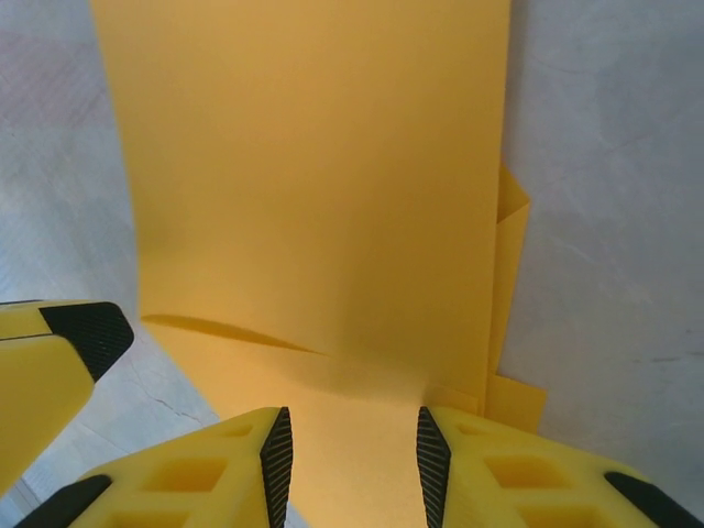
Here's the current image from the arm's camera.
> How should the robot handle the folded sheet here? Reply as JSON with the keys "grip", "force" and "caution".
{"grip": "pinch a loose edge or raised fold", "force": "light", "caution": "lift slowly to avoid tearing or adding creases"}
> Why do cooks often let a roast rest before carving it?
Resting helps the meat hold on to more of its juices when it is sliced.
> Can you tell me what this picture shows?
A yellow gripper with black ridged tips is positioned over a folded yellow-orange sheet lying on a grayish, scuffed surface.
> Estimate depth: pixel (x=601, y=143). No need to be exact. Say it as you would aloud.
Six centimetres
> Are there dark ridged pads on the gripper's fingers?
Yes, dark ridged pads.
